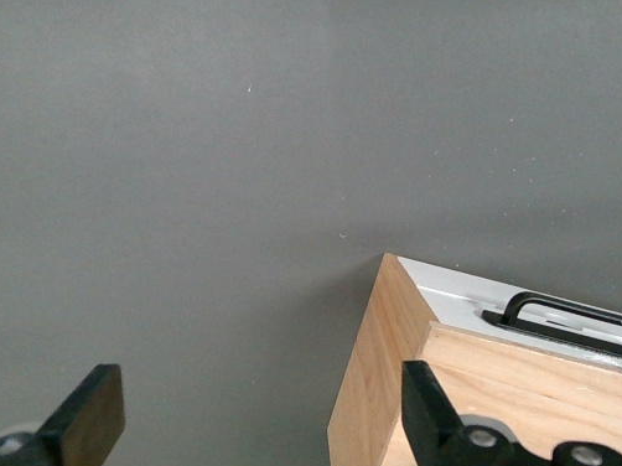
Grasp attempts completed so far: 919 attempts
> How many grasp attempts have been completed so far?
So far, 919 grasp attempts have been completed.
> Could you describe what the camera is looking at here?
The view is mostly a plain grey surface with a few small pale specks on it. At the lower right is a light wooden box-like piece with a white panel and a black handle. Dark gripper fingers reach in from the bottom corners.
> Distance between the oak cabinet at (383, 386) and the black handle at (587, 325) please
20.1 cm
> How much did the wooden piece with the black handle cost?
The photo can't tell me.
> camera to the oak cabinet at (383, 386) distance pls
46.9 cm
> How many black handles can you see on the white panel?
There is one black handle on the white panel.
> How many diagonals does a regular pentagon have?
A regular pentagon has five diagonals.
